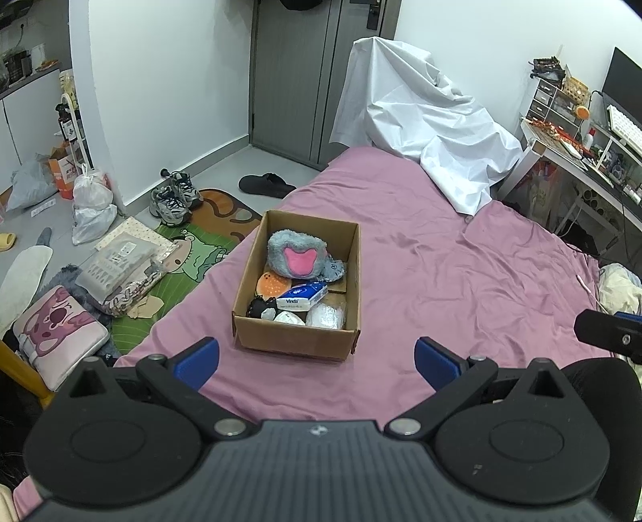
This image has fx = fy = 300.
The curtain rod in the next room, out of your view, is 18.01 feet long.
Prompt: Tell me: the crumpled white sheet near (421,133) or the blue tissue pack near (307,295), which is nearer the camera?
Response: the blue tissue pack

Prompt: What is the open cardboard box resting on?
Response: The bed with the pinkish-purple sheet.

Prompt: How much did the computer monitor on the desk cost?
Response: I can't tell the monitor's price from the photo.

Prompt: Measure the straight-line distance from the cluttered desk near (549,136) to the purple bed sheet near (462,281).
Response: 0.693 m

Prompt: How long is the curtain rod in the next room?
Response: The curtain rod is 18.01 feet long.

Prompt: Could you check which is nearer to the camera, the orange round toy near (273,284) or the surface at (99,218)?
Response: the orange round toy near (273,284)

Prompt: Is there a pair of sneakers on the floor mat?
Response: Yes, a pair of sneakers is on the mat near the wall.

